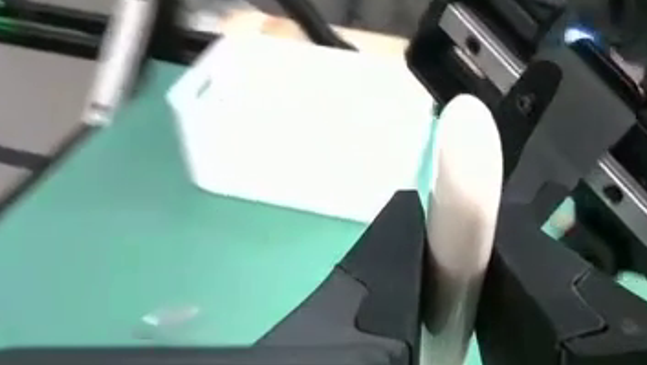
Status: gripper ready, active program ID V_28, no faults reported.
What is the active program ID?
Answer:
V_28
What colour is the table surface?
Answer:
green
From this vantage point, how far off is pixel (504, 15)? Measure in centimeters.
Answer:
16.5cm
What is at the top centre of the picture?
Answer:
a white plastic bin
What's the length of the vector from pixel (332, 143) to the spot located at (457, 210)? Measure in centimeters.
Answer:
41.5cm
Find the real distance, not the image one, between pixel (169, 340) and pixel (352, 261). Measure in centimeters.
Answer:
34.6cm
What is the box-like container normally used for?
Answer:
holding or storing things
